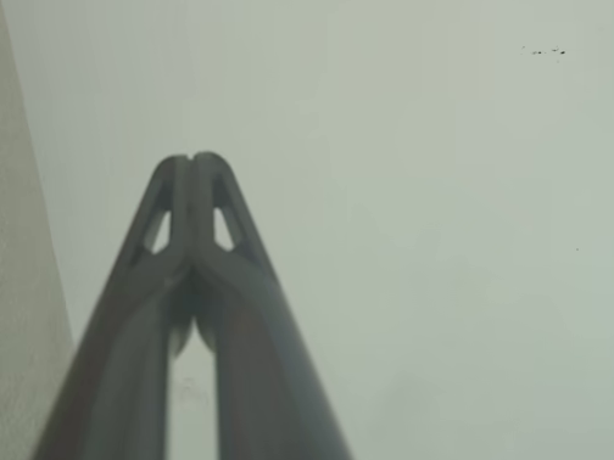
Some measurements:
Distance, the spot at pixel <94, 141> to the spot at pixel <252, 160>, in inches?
The distance is about 7.2 in.
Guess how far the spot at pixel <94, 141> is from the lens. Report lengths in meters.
Around 0.645 m.
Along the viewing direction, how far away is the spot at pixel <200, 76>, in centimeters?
It's about 60.9 cm away.
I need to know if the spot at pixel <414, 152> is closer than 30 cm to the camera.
no
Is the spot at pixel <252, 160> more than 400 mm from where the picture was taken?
yes
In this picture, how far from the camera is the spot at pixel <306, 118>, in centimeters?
About 66.6 cm from the camera.
